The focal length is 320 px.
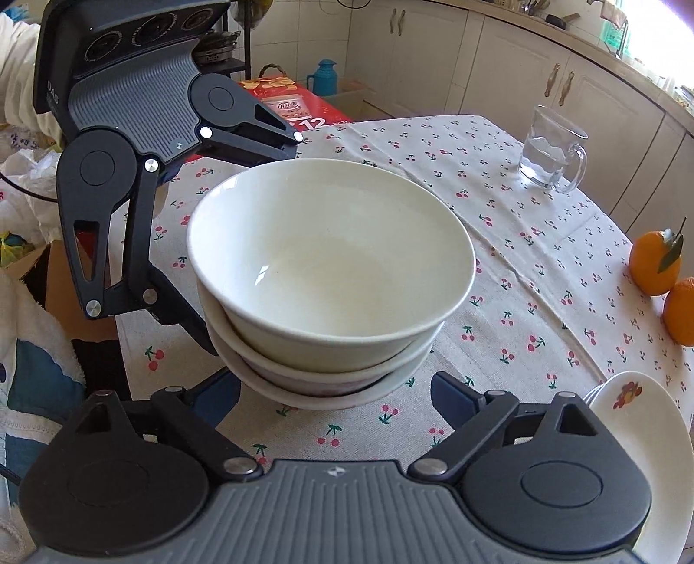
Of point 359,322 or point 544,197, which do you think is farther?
point 544,197

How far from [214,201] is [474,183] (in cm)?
30.6

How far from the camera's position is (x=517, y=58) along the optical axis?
30.67 inches

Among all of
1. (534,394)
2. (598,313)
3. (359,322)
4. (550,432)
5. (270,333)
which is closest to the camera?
(550,432)

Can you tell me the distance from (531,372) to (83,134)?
0.979 ft

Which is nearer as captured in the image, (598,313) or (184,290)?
(184,290)

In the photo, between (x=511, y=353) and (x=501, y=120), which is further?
(x=501, y=120)

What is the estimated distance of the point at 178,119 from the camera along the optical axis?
0.135 m

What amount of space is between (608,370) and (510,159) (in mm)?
323

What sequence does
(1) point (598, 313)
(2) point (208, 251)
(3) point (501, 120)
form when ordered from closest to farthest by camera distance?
1. (2) point (208, 251)
2. (1) point (598, 313)
3. (3) point (501, 120)

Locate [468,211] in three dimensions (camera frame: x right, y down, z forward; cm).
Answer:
(12.9, -8.5, 29.1)

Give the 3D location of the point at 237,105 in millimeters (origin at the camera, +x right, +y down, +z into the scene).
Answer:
(-59, -115, 162)

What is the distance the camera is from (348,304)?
140 millimetres

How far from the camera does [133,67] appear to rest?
105 mm

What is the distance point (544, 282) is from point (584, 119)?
0.959 meters

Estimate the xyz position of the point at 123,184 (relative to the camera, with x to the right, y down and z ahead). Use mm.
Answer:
(-96, -51, 116)

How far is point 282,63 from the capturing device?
1.364 metres

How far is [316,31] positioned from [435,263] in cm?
183.2

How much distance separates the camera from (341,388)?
10.4 centimetres

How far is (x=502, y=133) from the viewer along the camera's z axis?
443mm

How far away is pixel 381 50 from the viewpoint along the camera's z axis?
50.37 inches

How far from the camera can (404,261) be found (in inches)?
5.53

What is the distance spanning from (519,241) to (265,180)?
0.252 m
